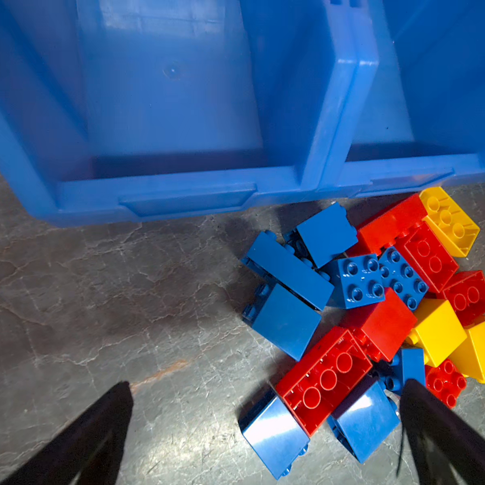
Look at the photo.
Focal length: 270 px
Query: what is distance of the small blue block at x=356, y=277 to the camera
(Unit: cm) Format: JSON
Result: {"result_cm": 18.8}
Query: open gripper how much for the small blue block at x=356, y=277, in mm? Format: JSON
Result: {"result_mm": 35}
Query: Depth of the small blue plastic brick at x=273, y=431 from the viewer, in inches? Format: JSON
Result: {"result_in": 7.0}
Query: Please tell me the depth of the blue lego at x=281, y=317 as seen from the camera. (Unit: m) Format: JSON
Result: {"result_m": 0.177}
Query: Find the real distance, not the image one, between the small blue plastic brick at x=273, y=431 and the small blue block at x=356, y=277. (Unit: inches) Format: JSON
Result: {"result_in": 4.4}
